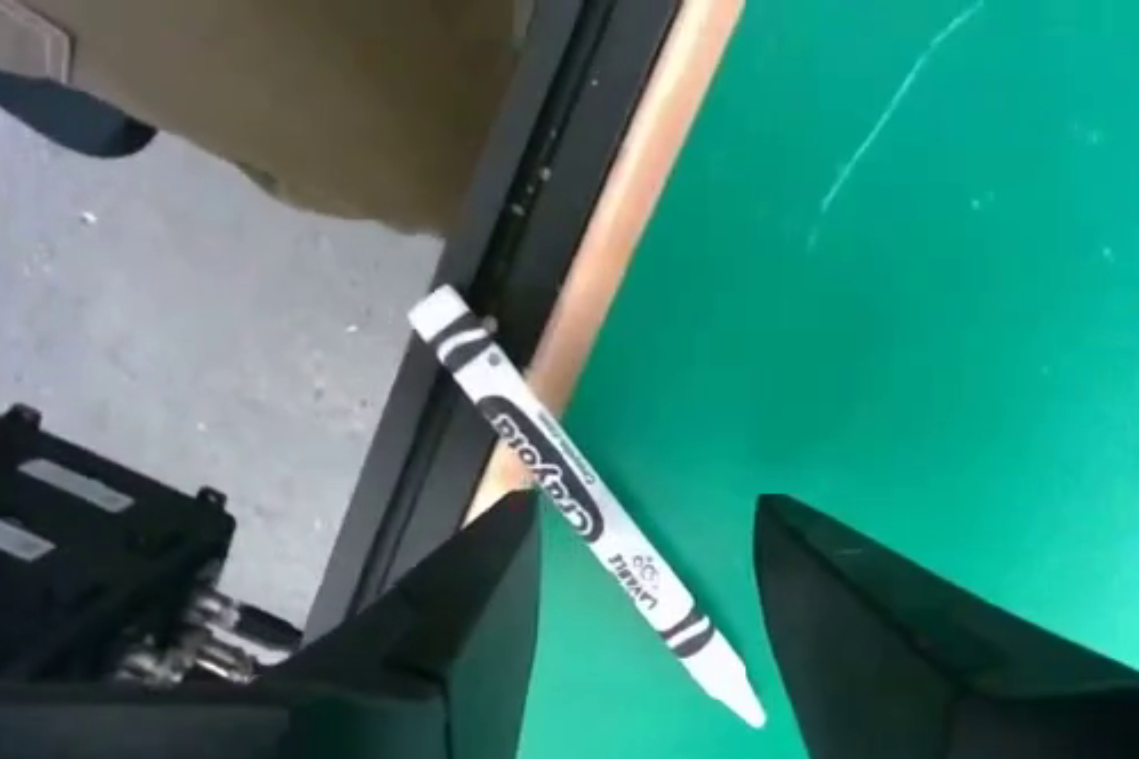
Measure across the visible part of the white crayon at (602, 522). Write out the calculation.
Actual size ≈ 9.5 cm
Opposite edges: (425, 298), (761, 723)
Size in pixels = √((761 − 425)² + (723 − 298)²) = 542 px
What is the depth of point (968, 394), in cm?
11.5
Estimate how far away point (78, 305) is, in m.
1.084
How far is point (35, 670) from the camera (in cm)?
22.1
